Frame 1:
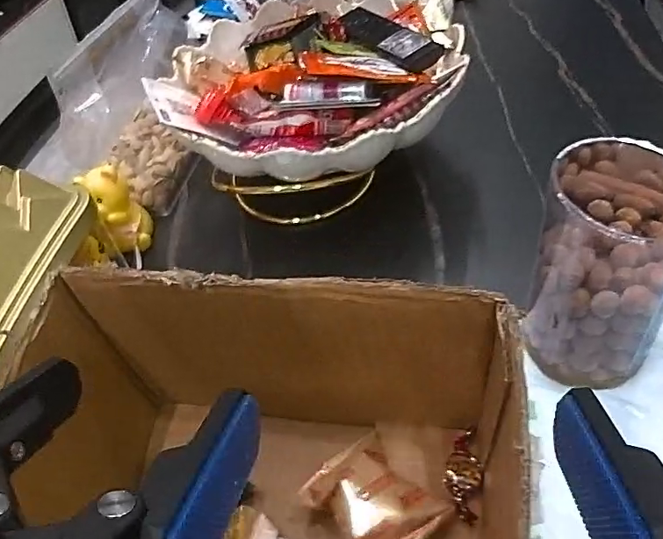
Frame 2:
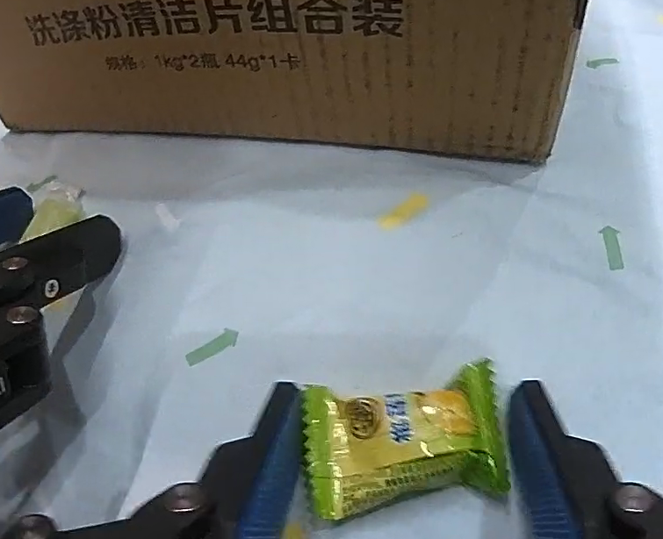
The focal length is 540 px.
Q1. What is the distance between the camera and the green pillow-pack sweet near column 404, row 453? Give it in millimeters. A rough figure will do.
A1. about 108 mm

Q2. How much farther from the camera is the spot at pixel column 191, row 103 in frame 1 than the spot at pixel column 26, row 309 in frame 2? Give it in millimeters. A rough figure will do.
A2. 355 mm

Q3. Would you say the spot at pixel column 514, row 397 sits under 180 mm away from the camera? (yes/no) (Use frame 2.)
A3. yes

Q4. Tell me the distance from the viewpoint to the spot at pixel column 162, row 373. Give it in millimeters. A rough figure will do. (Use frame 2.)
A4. about 142 mm

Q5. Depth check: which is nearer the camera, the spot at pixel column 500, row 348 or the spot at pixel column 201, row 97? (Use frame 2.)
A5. the spot at pixel column 500, row 348

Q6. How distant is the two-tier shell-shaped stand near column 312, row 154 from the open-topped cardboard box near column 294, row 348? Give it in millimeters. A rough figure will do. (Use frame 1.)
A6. about 160 mm

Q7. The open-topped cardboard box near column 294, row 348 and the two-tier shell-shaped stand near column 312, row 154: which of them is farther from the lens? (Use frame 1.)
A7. the two-tier shell-shaped stand

